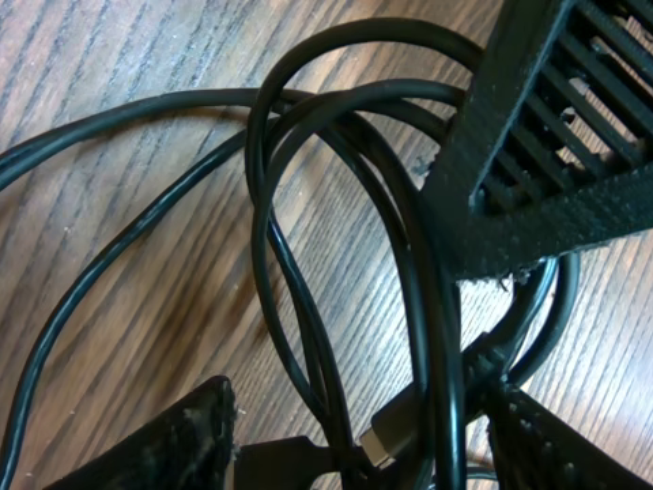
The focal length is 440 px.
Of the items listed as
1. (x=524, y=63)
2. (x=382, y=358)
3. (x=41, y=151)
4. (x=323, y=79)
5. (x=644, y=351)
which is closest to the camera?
(x=524, y=63)

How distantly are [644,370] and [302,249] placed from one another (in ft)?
0.653

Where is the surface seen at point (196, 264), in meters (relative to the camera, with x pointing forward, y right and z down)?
(0.160, -0.045, 0.007)

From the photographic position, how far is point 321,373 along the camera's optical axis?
16.5cm

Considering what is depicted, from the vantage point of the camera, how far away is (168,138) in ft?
0.497

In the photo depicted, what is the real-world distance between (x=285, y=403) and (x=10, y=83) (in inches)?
5.47

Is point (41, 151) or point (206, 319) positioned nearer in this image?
point (41, 151)

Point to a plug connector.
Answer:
[395,429]

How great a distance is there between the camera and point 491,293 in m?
0.191

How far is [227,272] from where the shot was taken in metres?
0.163

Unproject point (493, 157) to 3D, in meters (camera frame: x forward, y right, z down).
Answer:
(0.074, 0.029, -0.015)

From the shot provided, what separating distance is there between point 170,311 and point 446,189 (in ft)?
0.380

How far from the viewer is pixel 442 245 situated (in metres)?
0.082

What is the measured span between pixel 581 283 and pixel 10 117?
0.233 meters

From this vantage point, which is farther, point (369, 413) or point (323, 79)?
point (369, 413)

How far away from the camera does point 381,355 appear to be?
182 millimetres

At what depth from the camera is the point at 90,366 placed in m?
0.157

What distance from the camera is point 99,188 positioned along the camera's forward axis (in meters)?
0.149
